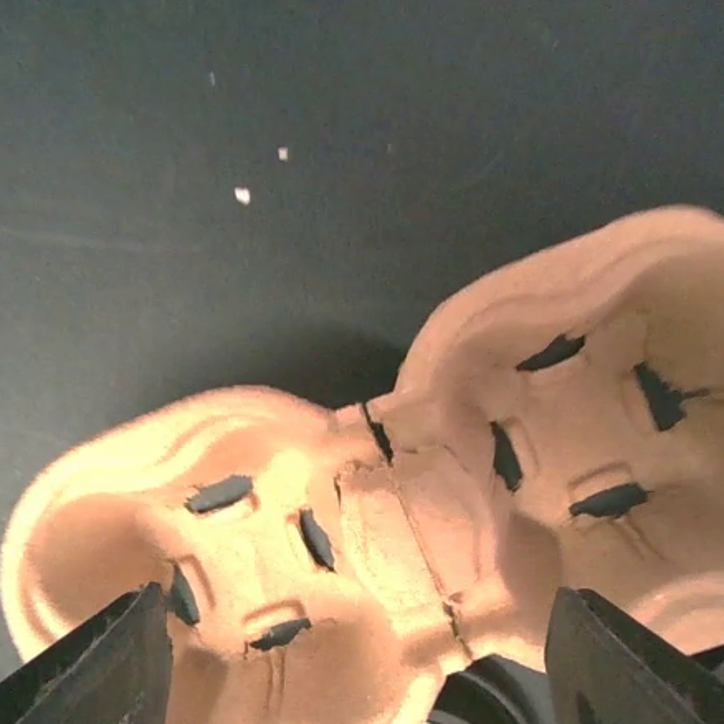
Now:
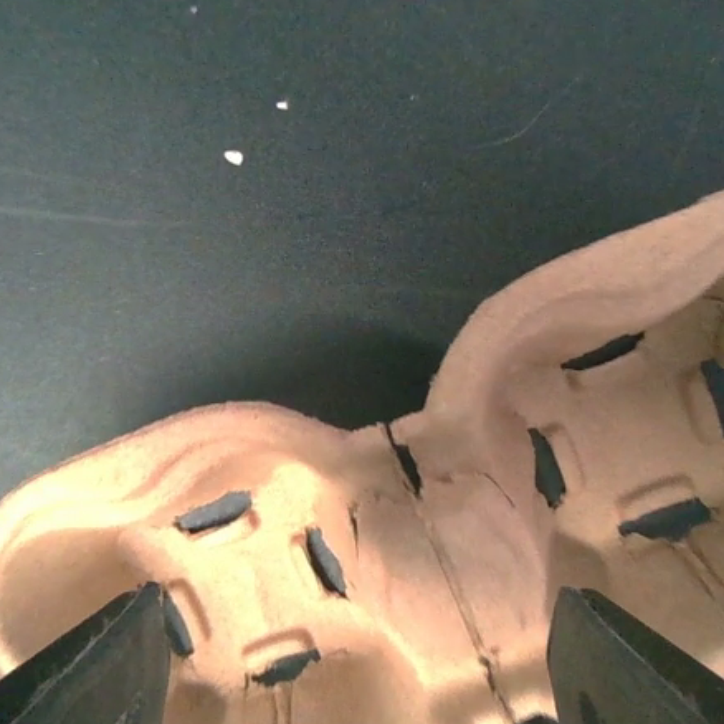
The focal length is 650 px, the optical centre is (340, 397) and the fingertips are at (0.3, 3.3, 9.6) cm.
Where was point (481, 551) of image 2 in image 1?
[441, 507]
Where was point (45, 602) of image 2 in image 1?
[75, 562]
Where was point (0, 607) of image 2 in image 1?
[40, 561]
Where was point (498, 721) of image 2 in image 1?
[459, 658]
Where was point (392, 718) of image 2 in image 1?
[371, 668]
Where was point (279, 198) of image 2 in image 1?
[279, 229]
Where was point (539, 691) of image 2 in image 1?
[495, 637]
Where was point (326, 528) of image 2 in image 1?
[317, 507]
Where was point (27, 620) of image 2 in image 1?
[60, 575]
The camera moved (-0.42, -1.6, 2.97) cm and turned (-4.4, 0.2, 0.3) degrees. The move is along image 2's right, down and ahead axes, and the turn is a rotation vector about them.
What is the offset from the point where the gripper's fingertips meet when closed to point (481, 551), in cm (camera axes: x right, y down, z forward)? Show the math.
Match in image 1: (441, 507)
Lens distortion: small
With the camera's turn undone = (441, 507) rotated by (4.4, -0.2, -0.3) degrees = (438, 456)
Shift in y = 456 - 551 = -95 px
Pixels from centre = 456 - 397 = 59 px
Depth = (focal length * move down - pixels from centre * move ahead) / shift = (650 * (-1.6) - 59 * 2.97) / (-95) = (-1040 - 175.23) / (-95) = -1215.23 / (-95) = 12.8 cm
Right of the camera = (x - centre x) * depth / focal length = (481 - 340) * 12.8 / 650 = 2.8 cm
Down from the camera = (y - centre y) * depth / focal length = (551 - 397) * 12.8 / 650 = 3.0 cm
From the fingertips = (right, down, depth) - fingertips = (2.8, 3.0, 12.8) - (0.3, 3.3, 9.6) = (2.5, -0.3, 3.2) cm
Is that point where the fingertips would close? no
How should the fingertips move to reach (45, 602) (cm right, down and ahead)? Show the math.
Match in image 1: (75, 562)
Lens distortion: small
With the camera's turn undone = (75, 562) rotated by (4.4, -0.2, -0.3) degrees = (77, 511)
Shift in y = 511 - 602 = -91 px
Pixels from centre = 511 - 397 = 114 px
Depth = (focal length * move down - pixels from centre * move ahead) / shift = (650 * (-1.6) - 114 * 2.97) / (-91) = (-1040 - 338.58) / (-91) = -1378.58 / (-91) = 15.1 cm
Right of the camera = (x - centre x) * depth / focal length = (45 - 340) * 15.1 / 650 = -6.9 cm
Down from the camera = (y - centre y) * depth / focal length = (602 - 397) * 15.1 / 650 = 4.8 cm
From the fingertips = (right, down, depth) - fingertips = (-6.9, 4.8, 15.1) - (0.3, 3.3, 9.6) = (-7.2, 1.5, 5.5) cm
Is that point where the fingertips would close? no
